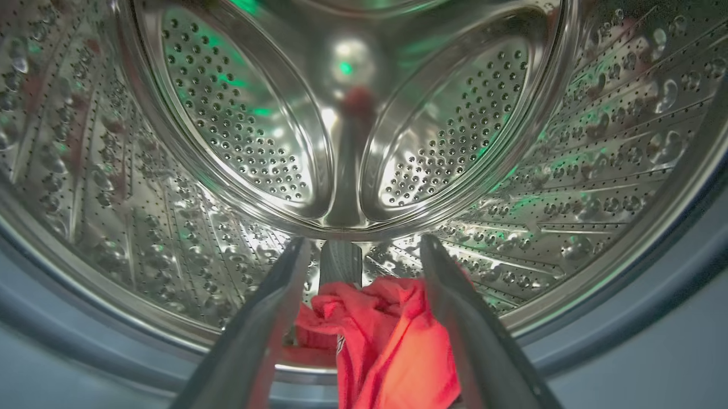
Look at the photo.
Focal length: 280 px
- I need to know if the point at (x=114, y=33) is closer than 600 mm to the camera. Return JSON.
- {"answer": true}
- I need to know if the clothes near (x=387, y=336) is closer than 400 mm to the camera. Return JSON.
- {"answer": true}
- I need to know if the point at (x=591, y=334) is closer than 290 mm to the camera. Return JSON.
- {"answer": true}
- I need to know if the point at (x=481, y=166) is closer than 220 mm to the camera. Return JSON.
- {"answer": false}
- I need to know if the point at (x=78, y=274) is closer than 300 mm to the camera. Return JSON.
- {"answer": true}
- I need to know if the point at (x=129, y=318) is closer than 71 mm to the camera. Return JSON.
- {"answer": false}
